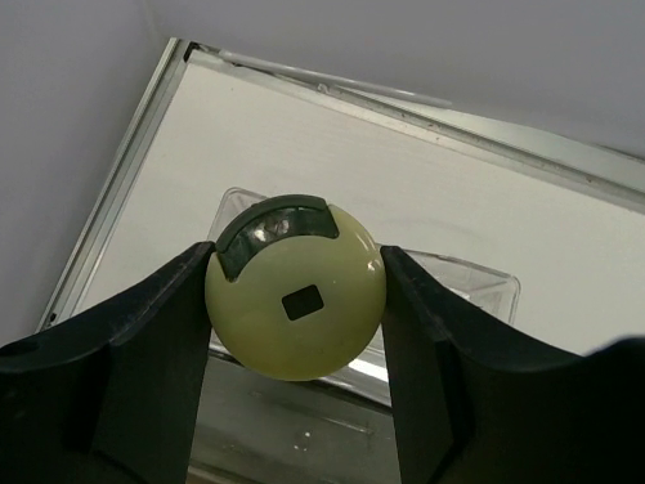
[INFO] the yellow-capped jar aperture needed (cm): 5
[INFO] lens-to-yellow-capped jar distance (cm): 13
